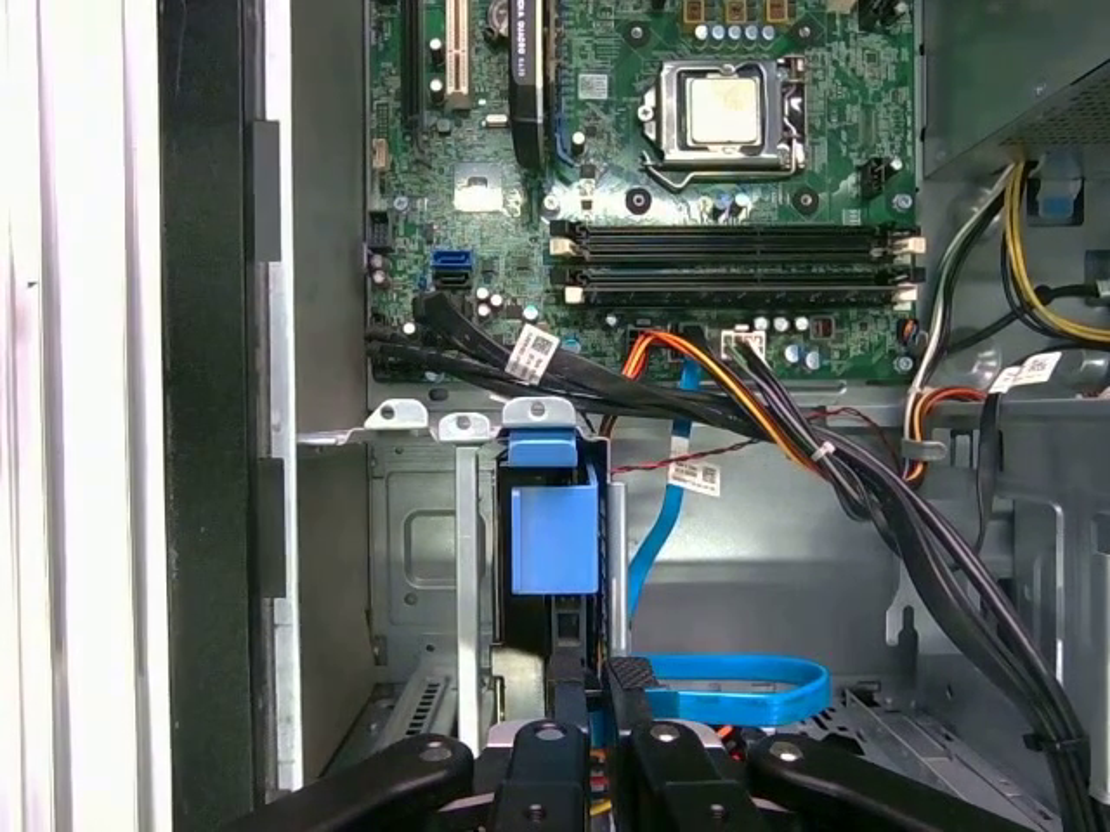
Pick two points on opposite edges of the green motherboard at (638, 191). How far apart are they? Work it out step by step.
Physical span: about 24.5 cm
Endpoints: (370, 191), (914, 191)
Apparent span = 914 - 370 = 544 px
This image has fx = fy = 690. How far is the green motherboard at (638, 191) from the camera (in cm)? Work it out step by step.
Depth = focal length * physical span / apparent span = 690 * 24.5 / 544 = 31.1 cm
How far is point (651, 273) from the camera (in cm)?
30.0
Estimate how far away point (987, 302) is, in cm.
31.6
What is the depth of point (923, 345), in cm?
30.5
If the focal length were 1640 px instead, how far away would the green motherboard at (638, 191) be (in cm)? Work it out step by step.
Depth = focal length * physical span / apparent span = 1640 * 24.5 / 544 = 73.9 cm
